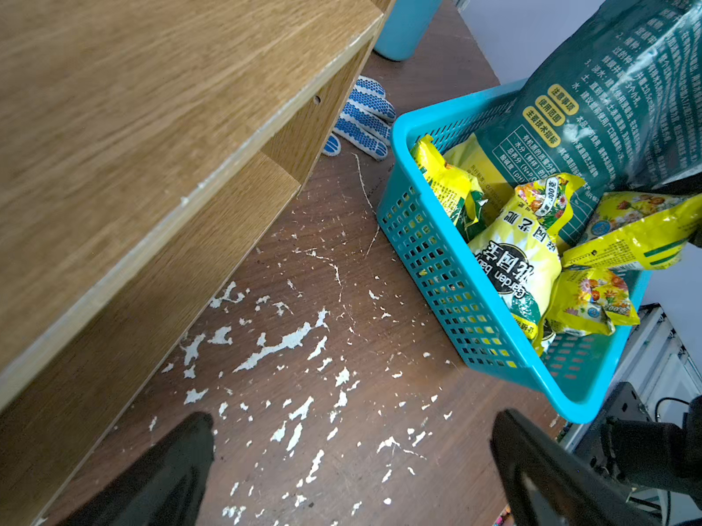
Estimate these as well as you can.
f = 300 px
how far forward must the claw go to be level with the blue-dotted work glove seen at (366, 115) 34.7 centimetres
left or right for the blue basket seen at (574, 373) right
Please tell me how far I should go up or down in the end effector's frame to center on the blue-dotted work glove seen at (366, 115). up: 7.1 centimetres
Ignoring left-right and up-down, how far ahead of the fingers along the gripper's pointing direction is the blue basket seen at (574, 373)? 12.1 centimetres
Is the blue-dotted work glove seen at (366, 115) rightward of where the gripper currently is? yes
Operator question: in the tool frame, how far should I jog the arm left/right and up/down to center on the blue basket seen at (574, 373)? right: 19.4 centimetres / down: 10.8 centimetres
